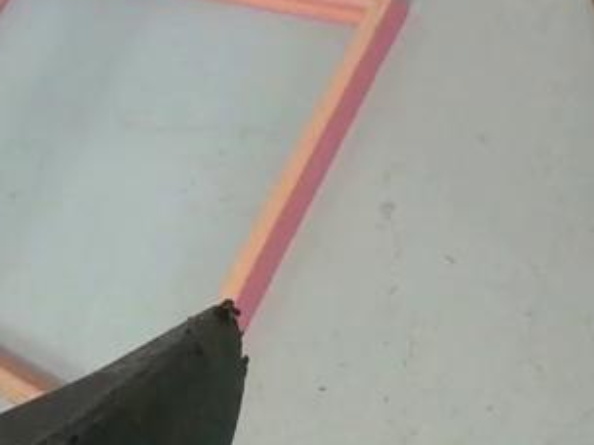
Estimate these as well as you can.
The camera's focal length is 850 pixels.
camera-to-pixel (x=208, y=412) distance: 13.7cm.
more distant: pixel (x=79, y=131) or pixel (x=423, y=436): Pixel (x=79, y=131).
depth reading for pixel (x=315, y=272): 51.8cm.
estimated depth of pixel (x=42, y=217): 67.5cm.
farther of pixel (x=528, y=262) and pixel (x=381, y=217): Pixel (x=381, y=217).
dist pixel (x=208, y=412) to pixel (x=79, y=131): 58.3cm.
